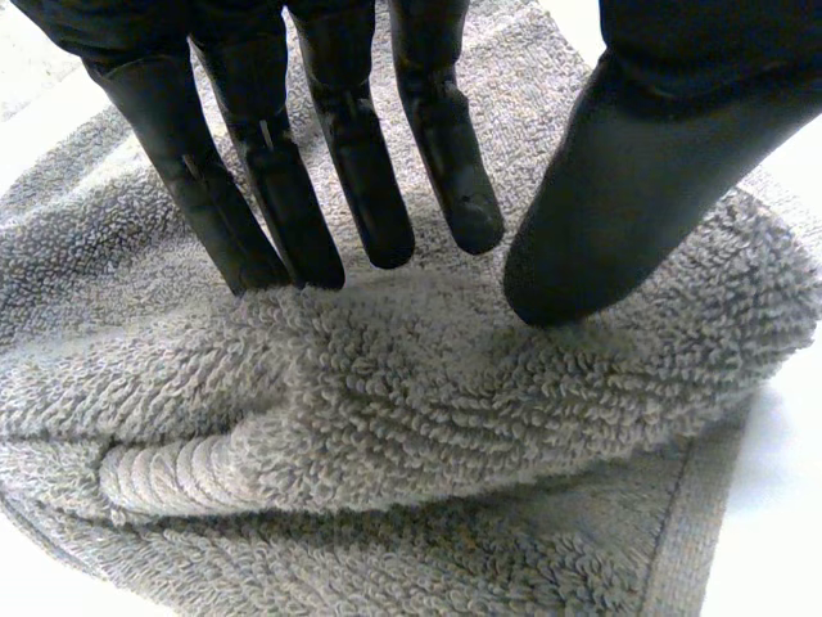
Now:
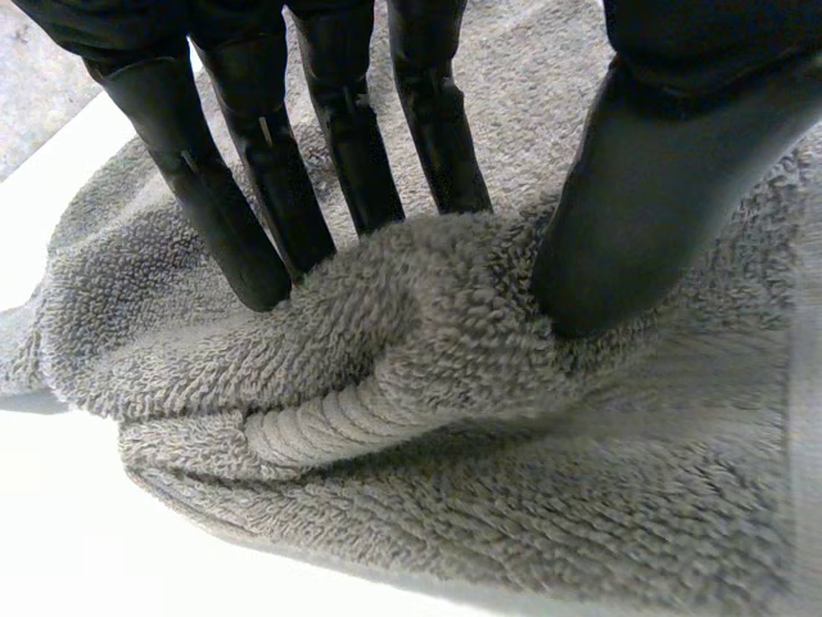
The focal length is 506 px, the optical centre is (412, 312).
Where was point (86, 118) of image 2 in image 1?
[58, 94]
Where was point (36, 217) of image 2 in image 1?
out of view
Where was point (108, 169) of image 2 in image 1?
[53, 153]
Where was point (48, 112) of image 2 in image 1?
[21, 82]
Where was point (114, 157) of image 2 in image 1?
[62, 142]
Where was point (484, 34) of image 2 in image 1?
hidden
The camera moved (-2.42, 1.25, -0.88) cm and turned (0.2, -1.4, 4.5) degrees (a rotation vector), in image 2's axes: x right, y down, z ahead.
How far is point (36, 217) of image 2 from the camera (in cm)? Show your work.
Match in image 1: out of view, so can't triangulate
Estimated depth ≈ 49.4 cm
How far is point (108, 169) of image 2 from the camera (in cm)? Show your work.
Match in image 1: (53, 153)
Lens distortion: small
Without the rotation = (53, 153) rotated by (-0.2, 1.4, -4.5) degrees = (61, 185)
Shift in x = 61 - 108 = -47 px
Pixels from centre = 61 - 412 = -351 px
Depth = (focal length * move right - pixels from centre * move ahead) / shift = (506 * (-2.42) - (-351) * (-0.88)) / (-47) = (-1224.52 - 308.88) / (-47) = -1533.4 / (-47) = 32.6 cm
